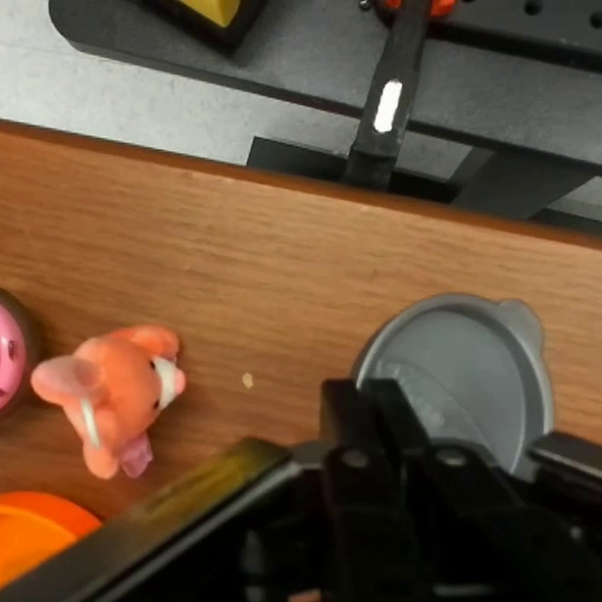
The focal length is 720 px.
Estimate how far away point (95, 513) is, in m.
0.285
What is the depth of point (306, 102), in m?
0.330
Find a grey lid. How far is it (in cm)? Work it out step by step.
Location: (458, 346)
Edges: (380, 328), (552, 403)
Apparent span = √((552 - 380)² + (403 - 328)²) = 188 px
Physical span ≈ 4.9 cm
Depth = focal length · physical span / apparent span = 720 · 4.9 / 188 = 18.8 cm
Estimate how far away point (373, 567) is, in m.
0.092
